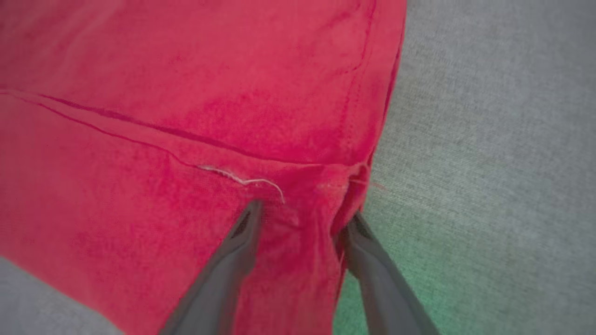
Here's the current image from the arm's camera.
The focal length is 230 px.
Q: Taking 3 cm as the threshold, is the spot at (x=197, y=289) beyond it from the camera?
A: Yes
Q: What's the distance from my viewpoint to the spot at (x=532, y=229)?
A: Around 9.5 cm
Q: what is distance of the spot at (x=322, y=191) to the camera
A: Around 9.6 cm
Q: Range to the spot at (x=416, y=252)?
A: Around 9.6 cm
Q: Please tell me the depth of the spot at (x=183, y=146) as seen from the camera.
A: Around 11.0 cm
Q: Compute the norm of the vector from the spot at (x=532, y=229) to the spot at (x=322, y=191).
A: Around 9.4 cm
